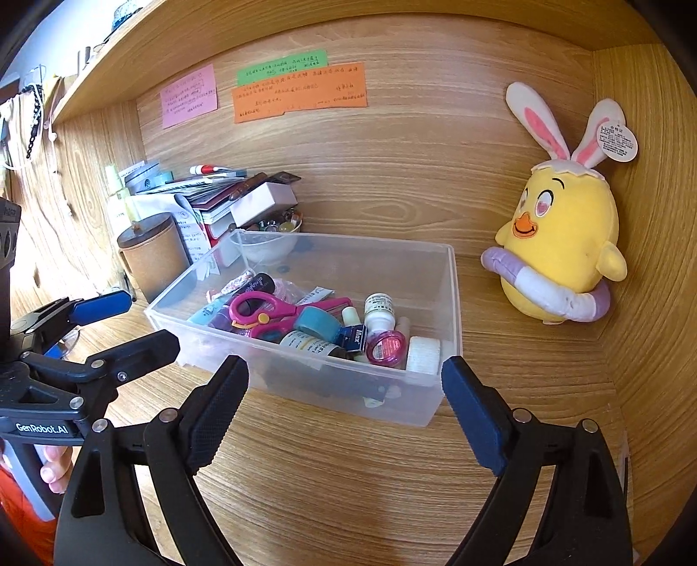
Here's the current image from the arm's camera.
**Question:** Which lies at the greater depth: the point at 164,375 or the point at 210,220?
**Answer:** The point at 210,220.

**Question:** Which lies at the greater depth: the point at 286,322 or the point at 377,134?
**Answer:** The point at 377,134.

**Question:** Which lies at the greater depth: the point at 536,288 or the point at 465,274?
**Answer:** The point at 465,274.

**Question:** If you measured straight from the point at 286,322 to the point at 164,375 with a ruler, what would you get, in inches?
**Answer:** 6.1 inches.

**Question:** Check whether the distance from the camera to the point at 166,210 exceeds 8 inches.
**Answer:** Yes.

